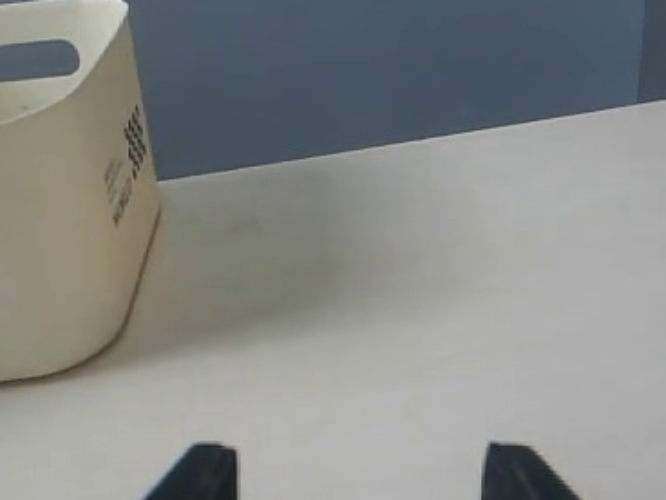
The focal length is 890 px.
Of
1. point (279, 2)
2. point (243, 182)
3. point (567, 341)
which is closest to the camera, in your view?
point (567, 341)

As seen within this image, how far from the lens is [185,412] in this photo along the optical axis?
1.441 ft

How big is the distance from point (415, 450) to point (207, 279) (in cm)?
20.4

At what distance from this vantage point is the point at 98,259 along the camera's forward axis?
1.551 ft

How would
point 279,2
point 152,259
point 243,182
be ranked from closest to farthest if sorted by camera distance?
point 152,259
point 243,182
point 279,2

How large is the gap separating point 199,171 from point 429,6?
0.307 m

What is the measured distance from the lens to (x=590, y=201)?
574mm

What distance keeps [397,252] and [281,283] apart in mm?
74

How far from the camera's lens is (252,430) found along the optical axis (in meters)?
0.421

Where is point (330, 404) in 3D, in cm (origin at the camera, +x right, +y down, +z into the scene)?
(-0.1, 7.5, 43.0)

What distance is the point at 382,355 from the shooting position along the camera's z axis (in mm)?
458

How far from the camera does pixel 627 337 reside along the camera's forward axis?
44.5 centimetres

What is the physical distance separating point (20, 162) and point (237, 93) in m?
0.568

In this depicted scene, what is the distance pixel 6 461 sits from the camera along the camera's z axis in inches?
16.75

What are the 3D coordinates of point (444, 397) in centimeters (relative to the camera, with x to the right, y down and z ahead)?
(5.3, 7.1, 42.4)

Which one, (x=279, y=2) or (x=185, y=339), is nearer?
(x=185, y=339)

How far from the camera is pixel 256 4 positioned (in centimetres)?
92.2

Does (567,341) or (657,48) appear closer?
(567,341)

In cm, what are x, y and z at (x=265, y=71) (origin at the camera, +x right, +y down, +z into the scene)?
(-7.2, -18.9, 95.5)

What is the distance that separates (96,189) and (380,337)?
166 millimetres

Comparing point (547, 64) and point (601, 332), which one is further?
point (547, 64)

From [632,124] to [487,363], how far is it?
12.36 inches

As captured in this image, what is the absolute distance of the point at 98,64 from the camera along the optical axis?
18.53 inches
